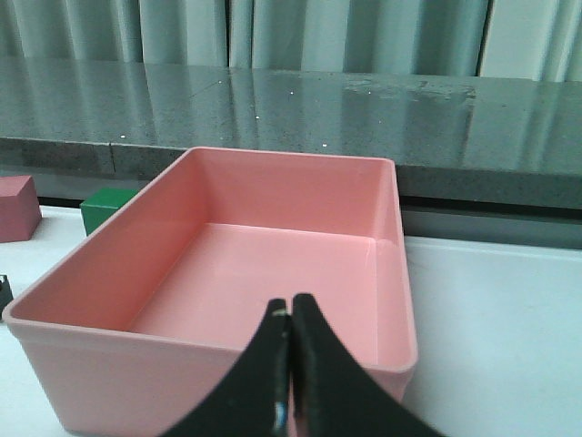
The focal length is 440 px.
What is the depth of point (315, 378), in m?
0.077
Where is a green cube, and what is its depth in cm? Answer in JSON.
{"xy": [102, 205], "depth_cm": 49.3}
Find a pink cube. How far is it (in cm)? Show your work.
Location: (19, 200)
Edge pixels: (20, 176), (20, 240)
Size in the image = 240 - 176 = 64 px
True size ~ 7.7 cm
Distance from the camera = focal length * true size / size in the image = 440 * 7.7 / 64 = 52.9 cm
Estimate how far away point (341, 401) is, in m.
0.069
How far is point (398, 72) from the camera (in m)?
0.968
